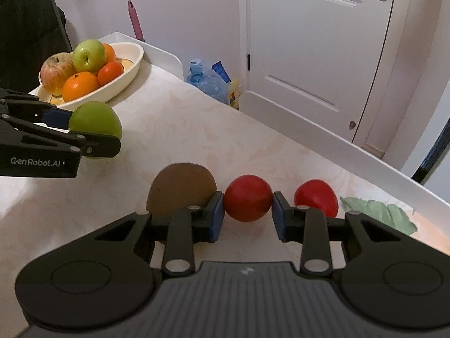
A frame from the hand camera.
Question: Suppose a depth sensor read the kiwi as exactly as far away as the green apple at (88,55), and the reading for the green apple was accurate. Was the reading for the kiwi too low or too high?
Answer: Too high.

Question: Going from the top of the image toward the bottom, which do you get to later: the kiwi or the green apple?
Answer: The kiwi.

Question: From the camera's view, to catch the green apple before it topples sideways into the red tomato at (249,195), put the support on its left or right side?
Answer: Right.

Question: When a scanner sweeps this picture from top to bottom, does it reach the red tomato at (249,195) later than the green apple?
Answer: Yes.

Question: For which would a laser rangefinder at the camera measure a longer light flight time: the green apple or the red tomato at (249,195)?
Answer: The green apple.

Question: Explaining to a person looking back at the camera: is the red tomato at (249,195) on their right or left relative to the green apple?
Answer: Left.

